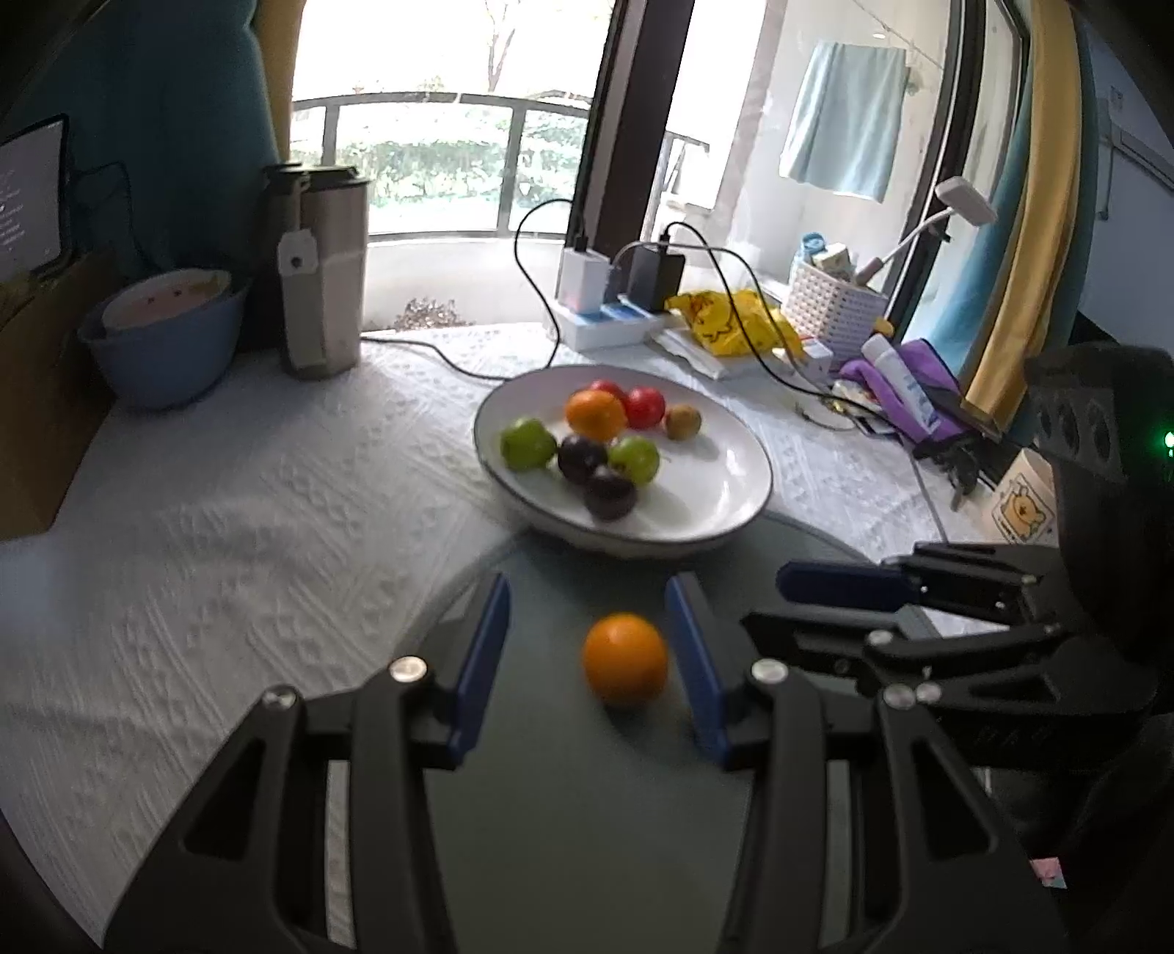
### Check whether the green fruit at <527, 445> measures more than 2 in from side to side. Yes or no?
No.

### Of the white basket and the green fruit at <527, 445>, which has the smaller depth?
The green fruit.

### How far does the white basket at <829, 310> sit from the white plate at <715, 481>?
Approximately 12.6 in.

